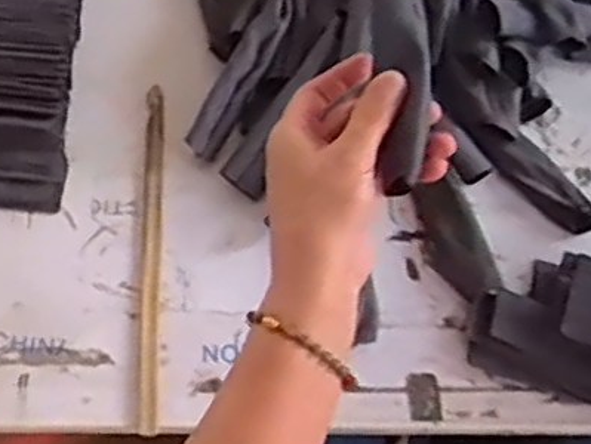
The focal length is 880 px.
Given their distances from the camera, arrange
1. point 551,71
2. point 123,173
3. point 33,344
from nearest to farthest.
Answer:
point 33,344 < point 123,173 < point 551,71

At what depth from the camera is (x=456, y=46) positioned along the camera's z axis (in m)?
0.69

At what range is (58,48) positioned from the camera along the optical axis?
0.65 metres

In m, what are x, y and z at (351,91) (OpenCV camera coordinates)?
(0.032, -0.076, 0.515)

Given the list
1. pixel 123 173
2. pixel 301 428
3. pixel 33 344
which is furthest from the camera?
pixel 123 173

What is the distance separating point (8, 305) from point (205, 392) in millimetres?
150

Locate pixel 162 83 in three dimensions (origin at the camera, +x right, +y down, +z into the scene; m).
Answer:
(-0.108, -0.113, 0.708)

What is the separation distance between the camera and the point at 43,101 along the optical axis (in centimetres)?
64.0

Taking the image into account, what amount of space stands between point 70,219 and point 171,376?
0.14m

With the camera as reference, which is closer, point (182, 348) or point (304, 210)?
point (304, 210)

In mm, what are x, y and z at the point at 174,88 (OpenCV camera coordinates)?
(-98, -109, 705)

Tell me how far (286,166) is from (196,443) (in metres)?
0.15

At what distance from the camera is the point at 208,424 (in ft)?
1.46

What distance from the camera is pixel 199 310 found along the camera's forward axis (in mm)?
626

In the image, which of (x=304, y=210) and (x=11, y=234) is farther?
(x=11, y=234)

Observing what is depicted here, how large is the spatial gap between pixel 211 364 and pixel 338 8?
296mm

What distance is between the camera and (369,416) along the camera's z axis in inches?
23.99

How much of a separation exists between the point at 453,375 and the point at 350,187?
0.702ft

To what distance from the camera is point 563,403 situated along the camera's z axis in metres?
0.63

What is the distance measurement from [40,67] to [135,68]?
3.78 inches

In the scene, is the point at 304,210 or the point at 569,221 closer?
the point at 304,210

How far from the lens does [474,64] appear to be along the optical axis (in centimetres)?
68.3

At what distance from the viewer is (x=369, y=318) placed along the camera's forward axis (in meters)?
0.64
